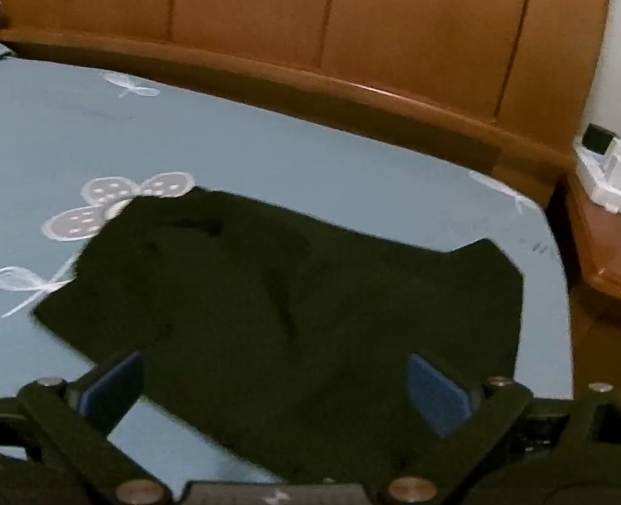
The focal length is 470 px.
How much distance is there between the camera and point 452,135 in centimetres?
60.1

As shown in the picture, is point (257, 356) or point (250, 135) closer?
point (257, 356)

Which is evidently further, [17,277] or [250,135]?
[250,135]

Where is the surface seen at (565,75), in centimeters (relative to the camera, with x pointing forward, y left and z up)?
(50.7, -33.5, 22.6)

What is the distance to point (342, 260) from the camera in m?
0.36

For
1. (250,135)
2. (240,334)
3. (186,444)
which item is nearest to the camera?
(186,444)

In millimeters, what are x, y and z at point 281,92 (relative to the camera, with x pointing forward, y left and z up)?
(651, 40, 233)

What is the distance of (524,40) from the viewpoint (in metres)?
0.51

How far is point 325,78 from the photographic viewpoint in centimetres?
61.1

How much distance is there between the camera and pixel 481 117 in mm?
578

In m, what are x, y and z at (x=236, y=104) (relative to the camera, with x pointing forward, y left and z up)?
(0.671, 0.110, 0.223)

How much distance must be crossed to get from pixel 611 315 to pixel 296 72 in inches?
20.71

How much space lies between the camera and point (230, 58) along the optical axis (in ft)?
2.10

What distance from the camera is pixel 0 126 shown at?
1.734ft

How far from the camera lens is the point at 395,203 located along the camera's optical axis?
0.52 meters

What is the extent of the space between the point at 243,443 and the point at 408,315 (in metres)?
0.15

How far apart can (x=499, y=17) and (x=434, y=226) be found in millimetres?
292

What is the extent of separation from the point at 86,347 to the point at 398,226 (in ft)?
1.06

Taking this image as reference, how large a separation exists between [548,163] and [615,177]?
0.11 m

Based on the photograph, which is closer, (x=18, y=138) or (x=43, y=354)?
(x=43, y=354)

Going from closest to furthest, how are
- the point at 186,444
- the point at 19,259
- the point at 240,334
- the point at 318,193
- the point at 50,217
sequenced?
the point at 186,444 → the point at 240,334 → the point at 19,259 → the point at 50,217 → the point at 318,193

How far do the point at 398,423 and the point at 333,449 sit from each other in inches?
1.82

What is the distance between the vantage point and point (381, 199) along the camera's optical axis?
20.41 inches
